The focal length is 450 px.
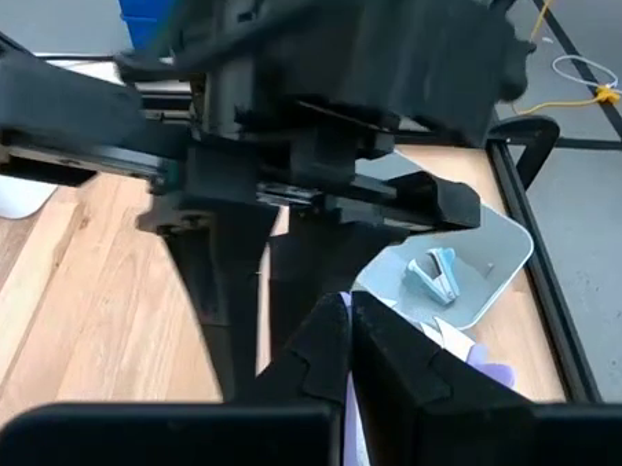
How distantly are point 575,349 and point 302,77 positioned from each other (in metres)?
0.394

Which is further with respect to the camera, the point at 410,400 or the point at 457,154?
the point at 457,154

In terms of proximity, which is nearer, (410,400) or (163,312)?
(410,400)

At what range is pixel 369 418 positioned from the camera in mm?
84

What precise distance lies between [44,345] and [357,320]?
41.1cm

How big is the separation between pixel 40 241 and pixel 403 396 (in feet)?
1.675

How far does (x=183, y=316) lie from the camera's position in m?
0.425

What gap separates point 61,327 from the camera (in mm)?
412

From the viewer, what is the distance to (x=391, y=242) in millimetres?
170

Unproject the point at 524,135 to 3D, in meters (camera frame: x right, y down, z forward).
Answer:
(0.276, -0.126, 0.580)

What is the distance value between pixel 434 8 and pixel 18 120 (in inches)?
3.89

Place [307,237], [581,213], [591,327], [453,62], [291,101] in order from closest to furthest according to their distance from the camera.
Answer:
[453,62] < [291,101] < [307,237] < [591,327] < [581,213]

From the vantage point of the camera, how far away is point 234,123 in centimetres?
14.2

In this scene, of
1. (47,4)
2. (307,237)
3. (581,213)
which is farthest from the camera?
(47,4)

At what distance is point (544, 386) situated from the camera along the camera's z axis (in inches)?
15.56

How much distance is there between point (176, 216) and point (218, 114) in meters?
0.037

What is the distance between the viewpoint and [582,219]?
5.395ft

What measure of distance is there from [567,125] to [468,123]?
222.5 cm

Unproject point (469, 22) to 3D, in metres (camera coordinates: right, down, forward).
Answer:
(0.039, -0.052, 0.111)

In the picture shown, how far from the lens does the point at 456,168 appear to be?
567 mm

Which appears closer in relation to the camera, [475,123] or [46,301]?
[475,123]

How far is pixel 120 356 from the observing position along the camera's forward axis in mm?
397

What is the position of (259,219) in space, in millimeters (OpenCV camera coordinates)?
(-16, -4, 137)
